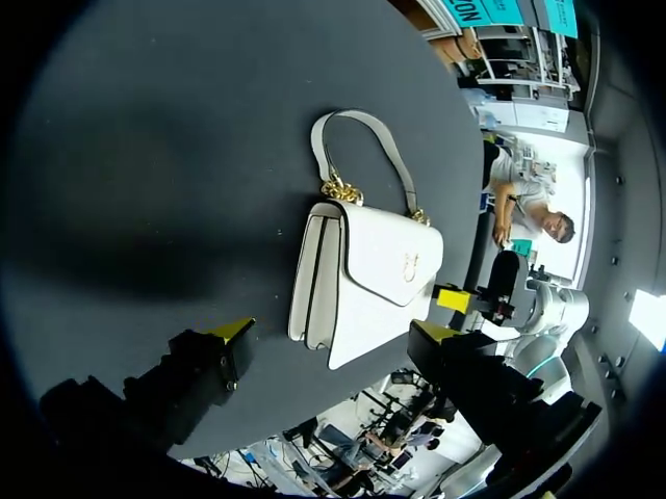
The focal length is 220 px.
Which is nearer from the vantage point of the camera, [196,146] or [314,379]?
[196,146]

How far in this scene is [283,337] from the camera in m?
0.199

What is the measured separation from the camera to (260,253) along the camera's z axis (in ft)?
0.546

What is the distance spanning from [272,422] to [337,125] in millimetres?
357

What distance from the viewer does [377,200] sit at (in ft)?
0.800

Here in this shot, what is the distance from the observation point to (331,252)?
0.167 meters

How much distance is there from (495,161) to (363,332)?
5.493ft

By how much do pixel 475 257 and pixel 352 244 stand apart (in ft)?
3.517

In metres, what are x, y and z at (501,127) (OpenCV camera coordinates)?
(3.437, -2.457, 2.993)

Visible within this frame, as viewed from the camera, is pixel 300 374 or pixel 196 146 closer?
pixel 196 146

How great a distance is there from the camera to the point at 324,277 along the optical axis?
0.561ft

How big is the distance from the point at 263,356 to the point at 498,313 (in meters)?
0.292

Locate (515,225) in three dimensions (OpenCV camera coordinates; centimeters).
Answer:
(132.5, -16.3, 118.3)

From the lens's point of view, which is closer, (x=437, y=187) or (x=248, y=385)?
(x=248, y=385)

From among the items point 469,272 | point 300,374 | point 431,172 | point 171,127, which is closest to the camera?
point 171,127

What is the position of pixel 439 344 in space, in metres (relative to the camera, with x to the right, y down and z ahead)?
(0.045, 0.041, 0.079)

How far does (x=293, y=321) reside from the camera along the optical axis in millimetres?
195

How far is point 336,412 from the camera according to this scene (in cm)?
178.6

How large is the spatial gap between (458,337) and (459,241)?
51.6 centimetres

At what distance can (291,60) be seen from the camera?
0.445 feet

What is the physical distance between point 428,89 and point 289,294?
386 mm

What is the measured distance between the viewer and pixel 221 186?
134 millimetres

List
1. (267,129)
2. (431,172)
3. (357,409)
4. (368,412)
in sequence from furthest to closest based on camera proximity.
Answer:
(368,412) > (357,409) > (431,172) > (267,129)
